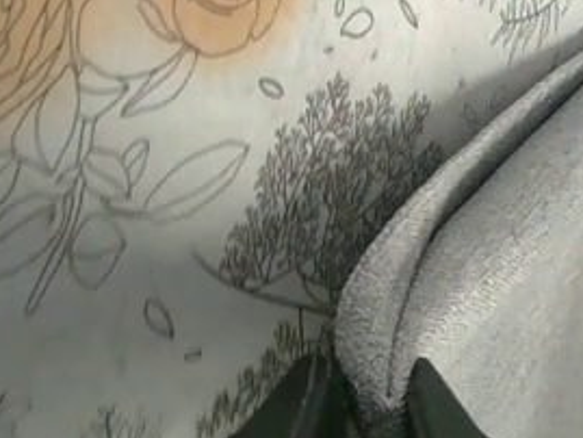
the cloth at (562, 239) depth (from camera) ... 203 millimeters.
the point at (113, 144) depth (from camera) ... 119 millimeters.
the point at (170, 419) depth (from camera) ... 143 millimeters.
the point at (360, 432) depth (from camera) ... 143 millimeters.
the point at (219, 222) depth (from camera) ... 139 millimeters.
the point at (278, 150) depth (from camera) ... 145 millimeters.
